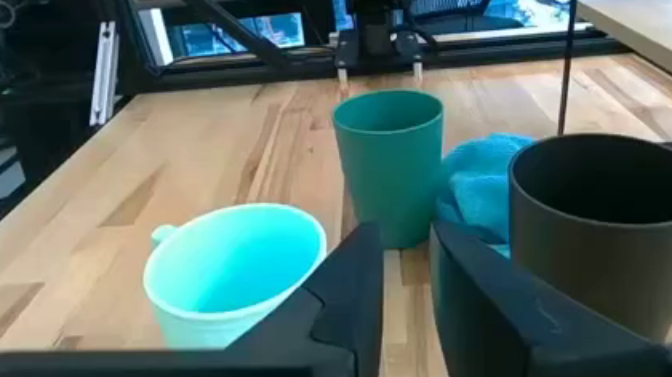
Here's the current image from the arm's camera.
In a mirror-image copy of the picture, is the black cup at (610, 194) farther right than the teal-green cup at (396, 200)? Return JSON.
Answer: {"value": "no"}
From the camera's view, to catch the teal-green cup at (396, 200) before it topples sideways into the black cup at (610, 194), put the support on its right or left side? Return JSON.
Answer: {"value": "right"}
